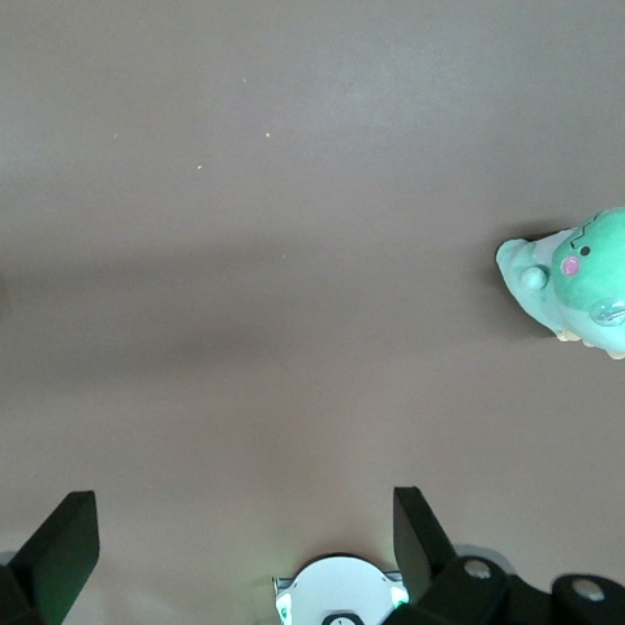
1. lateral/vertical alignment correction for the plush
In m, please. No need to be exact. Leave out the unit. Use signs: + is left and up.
[-0.28, 0.06]
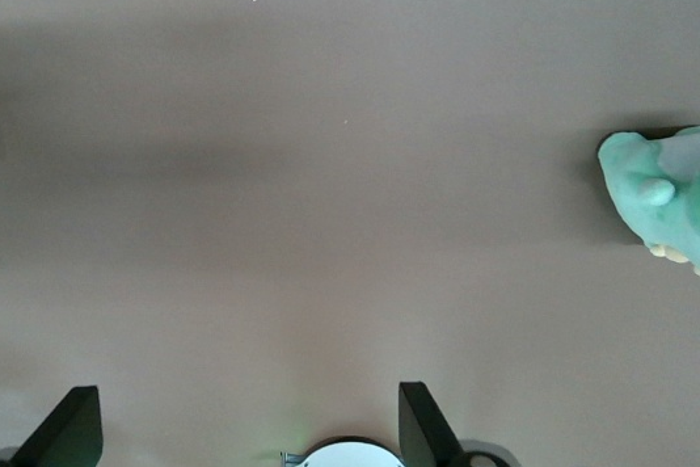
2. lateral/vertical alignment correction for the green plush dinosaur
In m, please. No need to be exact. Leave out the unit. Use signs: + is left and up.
[-0.32, 0.06]
